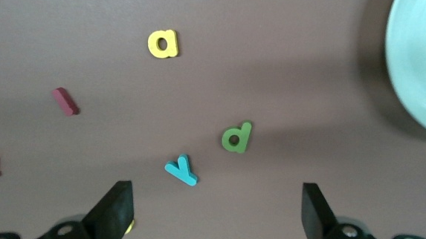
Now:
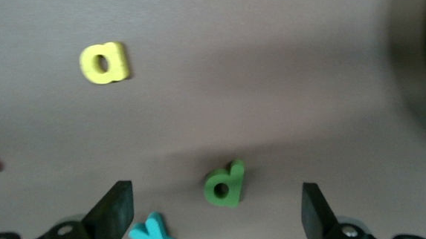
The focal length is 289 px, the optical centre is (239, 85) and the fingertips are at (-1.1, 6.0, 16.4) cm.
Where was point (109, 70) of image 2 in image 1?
[166, 48]
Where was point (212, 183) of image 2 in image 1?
[228, 134]
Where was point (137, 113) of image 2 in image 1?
[181, 80]
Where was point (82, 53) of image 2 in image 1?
[150, 35]
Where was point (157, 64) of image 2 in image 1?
[198, 48]
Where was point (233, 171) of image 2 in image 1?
[244, 127]
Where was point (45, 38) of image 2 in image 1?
[125, 21]
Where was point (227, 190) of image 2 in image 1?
[238, 140]
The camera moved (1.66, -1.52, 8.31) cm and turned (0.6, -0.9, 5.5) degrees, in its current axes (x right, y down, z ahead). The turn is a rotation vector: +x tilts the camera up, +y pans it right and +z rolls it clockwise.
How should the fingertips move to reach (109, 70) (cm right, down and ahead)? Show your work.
Match in image 1: (166, 48)
Lens distortion: small
Without the rotation = (166, 48) rotated by (-0.6, 0.9, -5.5) degrees = (168, 58)
Disparity in x = 168 − 109 = 59 px
Pixels from centre = 168 − 239 = -71 px
Depth = (focal length × move right − pixels from centre × move ahead) ÷ disparity = (289 × 1.66 − (-71) × 8.31) ÷ 59 = (479.74 − (-590.01)) ÷ 59 = 1069.75 ÷ 59 = 18.1 cm
Right of the camera = (x − centre x) × depth ÷ focal length = (109 − 239) × 18.1 ÷ 289 = -8.1 cm
Down from the camera = (y − centre y) × depth ÷ focal length = (70 − 85) × 18.1 ÷ 289 = -0.9 cm
From the fingertips = (right, down, depth) − fingertips = (-8.1, -0.9, 18.1) − (-1.1, 6.0, 16.4) = (-7.0, -6.9, 1.7) cm
Between the fingers? no
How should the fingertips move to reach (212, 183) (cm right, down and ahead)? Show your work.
Match in image 1: (228, 134)
Lens distortion: small
Without the rotation = (228, 134) rotated by (-0.6, 0.9, -5.5) degrees = (237, 138)
Disparity in y = 138 − 183 = -45 px
Pixels from centre = 138 − 85 = 53 px
Depth = (focal length × move down − pixels from centre × move ahead) ÷ disparity = (289 × (-1.52) − 53 × 8.31) ÷ (-45) = (-439.28 − 440.43) ÷ (-45) = -879.71 ÷ (-45) = 19.5 cm
Right of the camera = (x − centre x) × depth ÷ focal length = (212 − 239) × 19.5 ÷ 289 = -1.8 cm
Down from the camera = (y − centre y) × depth ÷ focal length = (183 − 85) × 19.5 ÷ 289 = 6.6 cm
From the fingertips = (right, down, depth) − fingertips = (-1.8, 6.6, 19.5) − (-1.1, 6.0, 16.4) = (-0.7, 0.6, 3.1) cm
Between the fingers? no
